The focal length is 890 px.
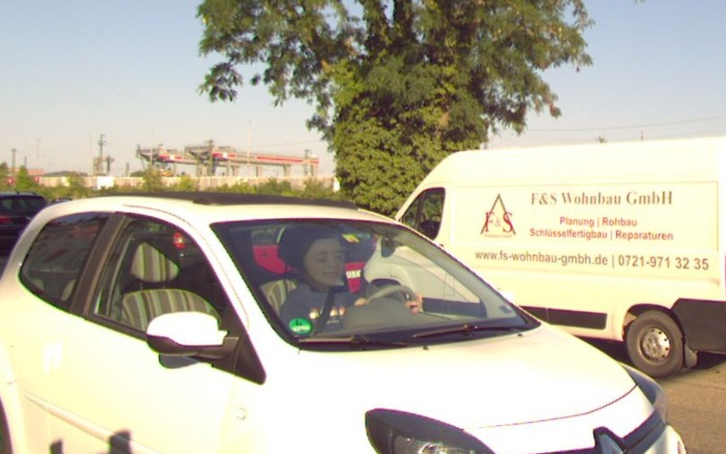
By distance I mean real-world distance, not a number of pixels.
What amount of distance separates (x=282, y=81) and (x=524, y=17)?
6922mm

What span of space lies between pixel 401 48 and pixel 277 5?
4106 millimetres

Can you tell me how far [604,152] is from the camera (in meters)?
9.45

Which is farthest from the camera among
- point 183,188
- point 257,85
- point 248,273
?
point 257,85

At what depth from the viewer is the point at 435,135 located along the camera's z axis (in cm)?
2208

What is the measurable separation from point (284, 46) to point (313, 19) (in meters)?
5.61

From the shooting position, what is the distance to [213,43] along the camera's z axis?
22.7 m

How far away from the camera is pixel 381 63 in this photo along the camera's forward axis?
71.5 feet

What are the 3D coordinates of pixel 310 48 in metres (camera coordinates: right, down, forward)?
(-1.31, -4.46, 22.97)

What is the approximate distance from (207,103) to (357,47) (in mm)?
4833

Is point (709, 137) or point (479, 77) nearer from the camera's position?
point (709, 137)

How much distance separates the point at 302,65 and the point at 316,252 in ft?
71.2

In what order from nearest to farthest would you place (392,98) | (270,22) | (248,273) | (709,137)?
(248,273) → (709,137) → (392,98) → (270,22)

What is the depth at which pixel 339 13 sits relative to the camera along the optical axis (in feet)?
79.9

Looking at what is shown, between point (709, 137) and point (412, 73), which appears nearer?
point (709, 137)

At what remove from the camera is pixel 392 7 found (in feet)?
72.3

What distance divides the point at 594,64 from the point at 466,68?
3.30 meters

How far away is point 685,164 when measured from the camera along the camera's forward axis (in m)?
8.69

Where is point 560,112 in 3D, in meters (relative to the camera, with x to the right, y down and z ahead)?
(4.85, -2.75, 21.46)

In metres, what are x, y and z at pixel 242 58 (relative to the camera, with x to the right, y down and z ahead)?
(-2.95, -4.12, 22.64)

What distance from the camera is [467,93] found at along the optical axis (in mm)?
21312

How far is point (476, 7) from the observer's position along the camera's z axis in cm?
2028
